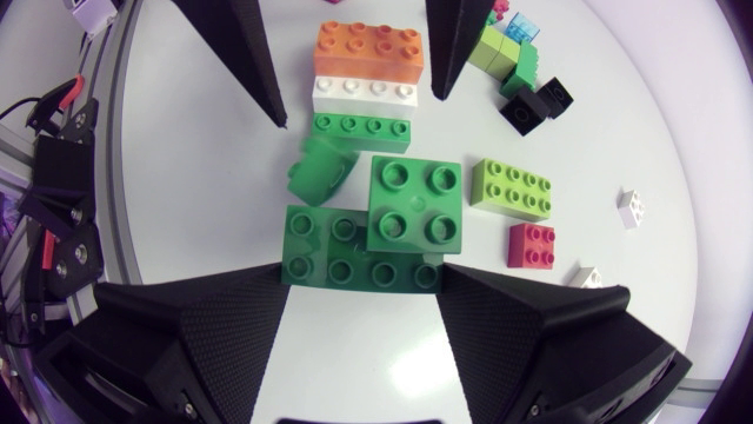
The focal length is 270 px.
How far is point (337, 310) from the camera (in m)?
0.16
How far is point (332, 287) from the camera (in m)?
0.11
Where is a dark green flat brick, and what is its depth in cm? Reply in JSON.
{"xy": [341, 259], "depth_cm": 10.6}
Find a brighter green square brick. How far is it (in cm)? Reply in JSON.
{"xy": [414, 206], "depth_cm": 9.4}
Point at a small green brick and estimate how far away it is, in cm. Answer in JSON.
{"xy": [318, 171], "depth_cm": 12.8}
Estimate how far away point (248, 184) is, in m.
0.17
